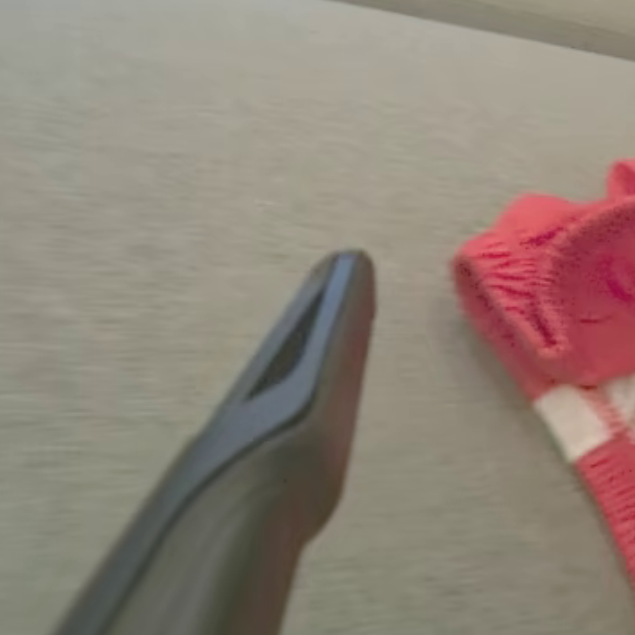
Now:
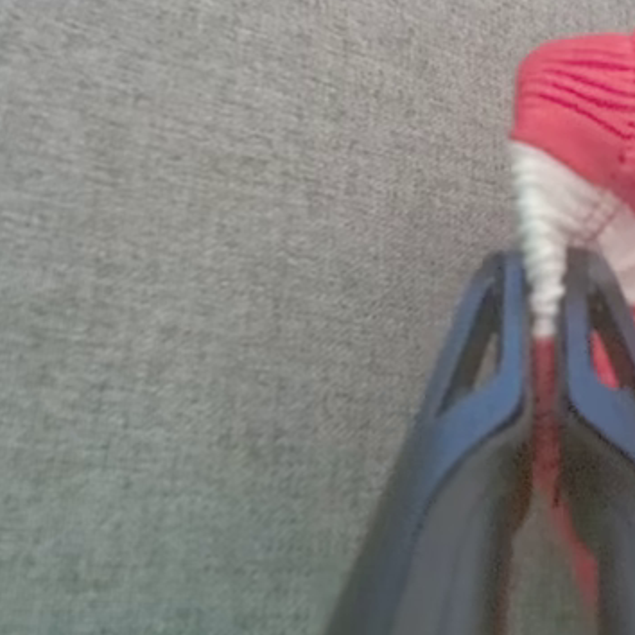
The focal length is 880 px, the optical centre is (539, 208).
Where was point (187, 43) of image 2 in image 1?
out of view
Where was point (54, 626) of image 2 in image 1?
out of view
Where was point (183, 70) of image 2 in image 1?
out of view
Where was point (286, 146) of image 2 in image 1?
out of view
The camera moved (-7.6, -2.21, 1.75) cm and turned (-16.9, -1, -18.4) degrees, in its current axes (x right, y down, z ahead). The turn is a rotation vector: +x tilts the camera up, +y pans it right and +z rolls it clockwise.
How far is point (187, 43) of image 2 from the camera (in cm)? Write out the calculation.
Same point in image 1: out of view, so can't triangulate
Estimated depth: about 14.9 cm
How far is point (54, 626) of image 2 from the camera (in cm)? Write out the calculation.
Same point in image 1: out of view, so can't triangulate
Estimated depth: about 10.8 cm
